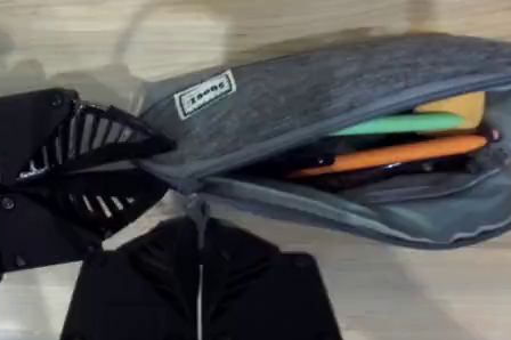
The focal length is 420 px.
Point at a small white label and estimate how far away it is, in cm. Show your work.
Location: (203, 95)
Endpoints: (177, 108), (235, 82)
Size in the image = √((235 − 177)² + (108 − 82)²) = 64 px
Real size ≈ 3.6 cm
Depth = focal length × real size / size in the image = 420 × 3.6 / 64 = 23.6 cm
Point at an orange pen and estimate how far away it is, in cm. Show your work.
Location: (440, 147)
Endpoints: (296, 171), (487, 139)
Size in the image = √((487 − 296)² + (171 − 139)²) = 194 px
Real size ≈ 11.0 cm
Depth = focal length × real size / size in the image = 420 × 11.0 / 194 = 23.8 cm
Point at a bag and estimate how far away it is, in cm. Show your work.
Location: (241, 114)
Endpoints: (331, 228), (355, 44)
Size in the image = √((355 − 331)² + (228 − 44)²) = 186 px
Real size ≈ 10.2 cm
Depth = focal length × real size / size in the image = 420 × 10.2 / 186 = 23.0 cm
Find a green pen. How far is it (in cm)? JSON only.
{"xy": [438, 121], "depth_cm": 24.2}
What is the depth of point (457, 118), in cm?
24.3
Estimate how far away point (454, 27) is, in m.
0.26
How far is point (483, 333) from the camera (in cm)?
32.9
